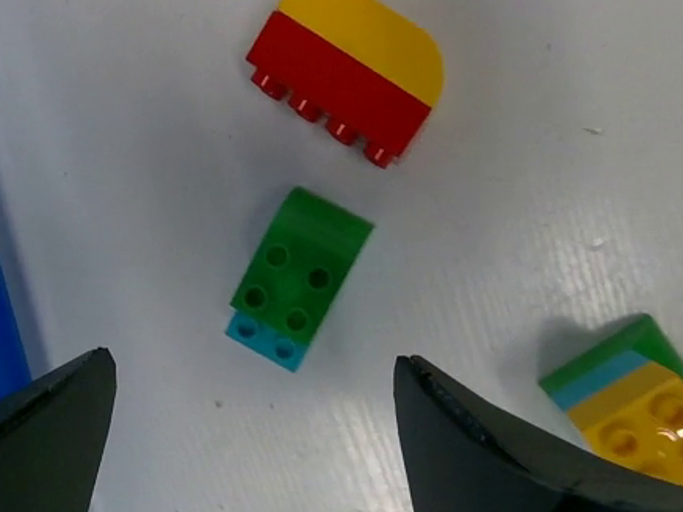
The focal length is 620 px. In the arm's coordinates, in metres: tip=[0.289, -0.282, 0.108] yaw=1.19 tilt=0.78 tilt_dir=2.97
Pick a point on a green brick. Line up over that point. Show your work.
Green brick: at (643, 337)
Where the gripper would land: (297, 324)
Error right in the picture ≈ 0.119 m
Error up in the picture ≈ -0.004 m
Picture right, in the arm's axes = (cos(yaw), sin(yaw)) = (cos(1.19), sin(1.19)) = (0.372, 0.928)
Picture up, in the arm's axes = (-sin(yaw), cos(yaw)) = (-0.928, 0.372)
Move = error right × picture right + error up × picture up = 0.119 × (0.372, 0.928) + (-0.004) × (-0.928, 0.372) = (0.048, 0.109) m
Target = tip + move = (0.289, -0.282) + (0.048, 0.109) = (0.337, -0.173) m
Length of the move = √(0.048² + 0.109²) = 0.119 m
Already lined up (within 0.02 m)? 0.119 ≥ 0.02, so no
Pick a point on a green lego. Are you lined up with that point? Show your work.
Green lego: at (307, 251)
Where the gripper would land: (297, 324)
Error right in the picture ≈ 0.003 m
Error up in the picture ≈ 0.025 m
Picture right, in the arm's axes = (cos(yaw), sin(yaw)) = (cos(1.19), sin(1.19)) = (0.372, 0.928)
Picture up, in the arm's axes = (-sin(yaw), cos(yaw)) = (-0.928, 0.372)
Move = error right × picture right + error up × picture up = 0.003 × (0.372, 0.928) + 0.025 × (-0.928, 0.372) = (-0.022, 0.012) m
Target = tip + move = (0.289, -0.282) + (-0.022, 0.012) = (0.267, -0.270) m
Length of the move = √((-0.022)² + 0.012²) = 0.025 m
Lined up (within 0.02 m)? 0.025 ≥ 0.02, so no
